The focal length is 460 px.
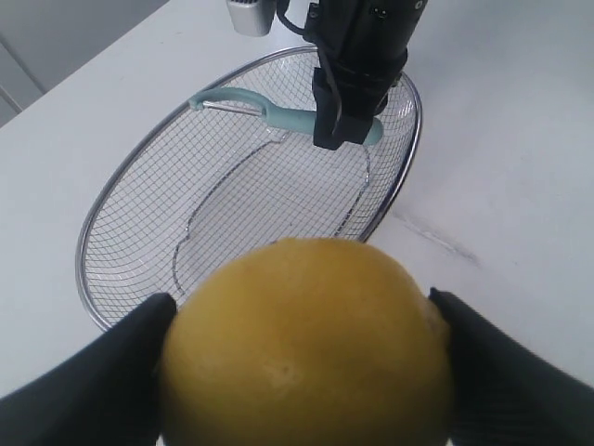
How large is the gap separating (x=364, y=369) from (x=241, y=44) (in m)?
0.538

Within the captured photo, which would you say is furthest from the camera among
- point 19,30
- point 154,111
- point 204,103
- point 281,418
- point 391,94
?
point 19,30

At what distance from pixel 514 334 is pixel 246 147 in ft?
0.895

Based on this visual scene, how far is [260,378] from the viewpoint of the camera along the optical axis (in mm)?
76

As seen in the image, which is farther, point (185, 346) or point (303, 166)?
point (303, 166)

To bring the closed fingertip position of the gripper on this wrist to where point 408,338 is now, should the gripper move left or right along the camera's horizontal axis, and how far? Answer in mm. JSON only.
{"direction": "right", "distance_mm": 19}

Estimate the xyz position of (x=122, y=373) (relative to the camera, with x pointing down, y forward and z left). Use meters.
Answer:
(0.031, 0.083, 0.031)

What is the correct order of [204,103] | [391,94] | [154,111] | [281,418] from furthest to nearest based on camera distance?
[154,111] > [204,103] > [391,94] > [281,418]

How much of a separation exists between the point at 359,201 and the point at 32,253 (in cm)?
31.1

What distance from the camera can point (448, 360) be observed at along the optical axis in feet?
0.318

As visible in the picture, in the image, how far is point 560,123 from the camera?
0.394 metres

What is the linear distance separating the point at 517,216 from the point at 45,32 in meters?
0.832

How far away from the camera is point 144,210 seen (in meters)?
0.397

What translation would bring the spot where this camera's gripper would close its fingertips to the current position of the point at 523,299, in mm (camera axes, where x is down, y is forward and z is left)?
(34, 192, -153)

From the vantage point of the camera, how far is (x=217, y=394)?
78 mm

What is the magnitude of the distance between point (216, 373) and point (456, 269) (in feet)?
0.947

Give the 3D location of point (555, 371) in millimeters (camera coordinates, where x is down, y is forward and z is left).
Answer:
(29, 81, -45)

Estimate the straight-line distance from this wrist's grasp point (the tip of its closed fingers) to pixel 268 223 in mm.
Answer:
273

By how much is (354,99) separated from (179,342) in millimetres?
232

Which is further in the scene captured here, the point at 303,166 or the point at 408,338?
the point at 303,166

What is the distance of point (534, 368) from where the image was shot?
80mm

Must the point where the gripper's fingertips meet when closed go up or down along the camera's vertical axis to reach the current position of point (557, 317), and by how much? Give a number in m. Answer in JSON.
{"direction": "down", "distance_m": 0.043}

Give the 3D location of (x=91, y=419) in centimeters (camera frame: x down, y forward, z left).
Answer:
(3.3, 7.1, 3.1)

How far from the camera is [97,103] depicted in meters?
0.558

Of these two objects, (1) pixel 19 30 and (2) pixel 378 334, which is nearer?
(2) pixel 378 334

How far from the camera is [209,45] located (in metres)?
0.576

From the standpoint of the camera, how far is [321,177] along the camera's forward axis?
0.406 m
